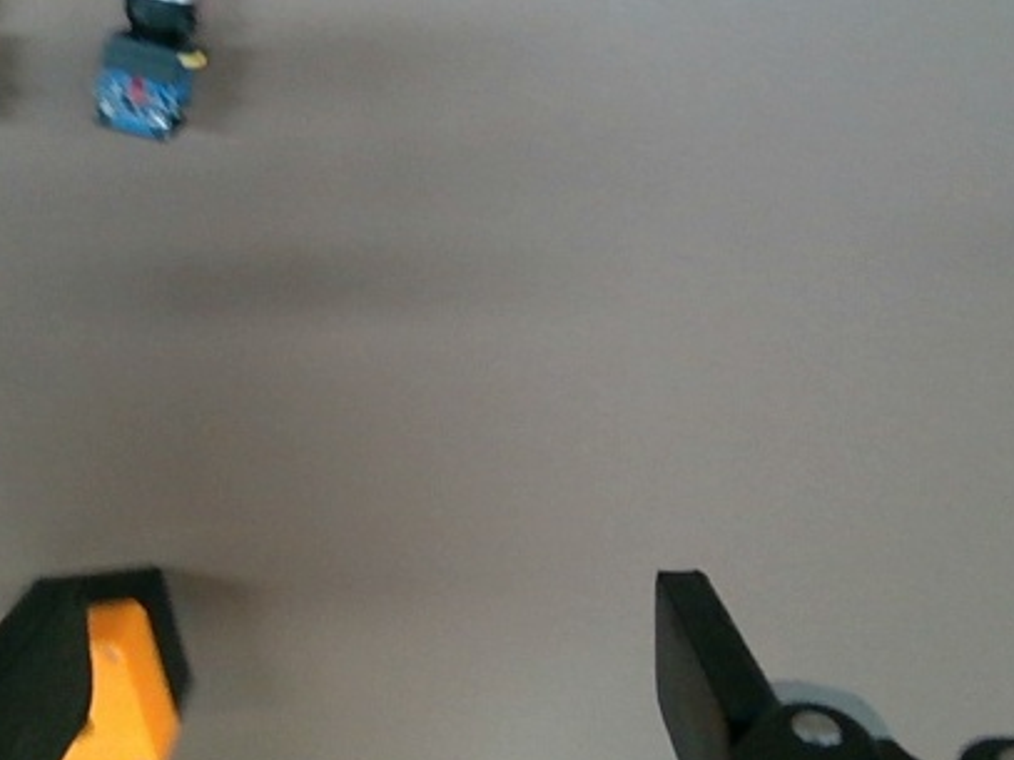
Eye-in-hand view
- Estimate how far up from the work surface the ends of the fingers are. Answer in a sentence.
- The tool tip's height over the work surface is 29.4 cm.
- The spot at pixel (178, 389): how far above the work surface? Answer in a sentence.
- Measured up from the work surface, the spot at pixel (178, 389) is at 0.0 cm.
